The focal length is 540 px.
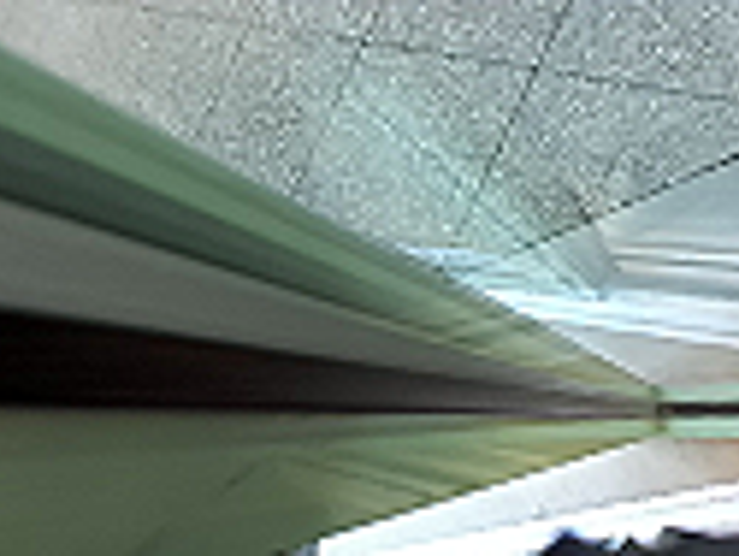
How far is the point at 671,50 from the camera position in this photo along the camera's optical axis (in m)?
0.942

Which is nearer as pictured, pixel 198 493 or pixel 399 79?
pixel 198 493

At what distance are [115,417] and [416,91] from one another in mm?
1225

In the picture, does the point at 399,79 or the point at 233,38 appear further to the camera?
the point at 233,38

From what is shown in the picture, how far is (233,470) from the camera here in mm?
151

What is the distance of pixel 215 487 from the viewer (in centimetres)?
14.9

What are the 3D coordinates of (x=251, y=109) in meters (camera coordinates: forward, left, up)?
(1.593, 0.342, 0.494)

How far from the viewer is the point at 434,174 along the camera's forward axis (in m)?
1.157

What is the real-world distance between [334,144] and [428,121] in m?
0.281

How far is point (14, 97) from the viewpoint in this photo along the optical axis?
11.8 centimetres

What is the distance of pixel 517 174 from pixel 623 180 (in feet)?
0.672

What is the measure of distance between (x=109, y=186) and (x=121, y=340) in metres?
0.037

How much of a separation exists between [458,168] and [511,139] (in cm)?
12.6

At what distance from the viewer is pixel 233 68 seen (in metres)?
1.656

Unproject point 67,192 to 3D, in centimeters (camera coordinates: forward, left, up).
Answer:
(12.3, 6.6, 1.9)

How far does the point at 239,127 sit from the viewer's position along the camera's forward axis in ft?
5.323

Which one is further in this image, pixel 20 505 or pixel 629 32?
pixel 629 32

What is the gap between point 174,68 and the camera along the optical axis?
5.992ft

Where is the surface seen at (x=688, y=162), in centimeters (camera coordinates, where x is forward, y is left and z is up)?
(91.0, -57.0, 20.7)

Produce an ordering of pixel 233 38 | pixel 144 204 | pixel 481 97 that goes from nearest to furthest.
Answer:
pixel 144 204
pixel 481 97
pixel 233 38

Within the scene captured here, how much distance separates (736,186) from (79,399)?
1.019m

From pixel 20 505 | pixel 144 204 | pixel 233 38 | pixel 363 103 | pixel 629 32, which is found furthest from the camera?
pixel 233 38

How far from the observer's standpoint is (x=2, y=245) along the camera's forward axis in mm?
107
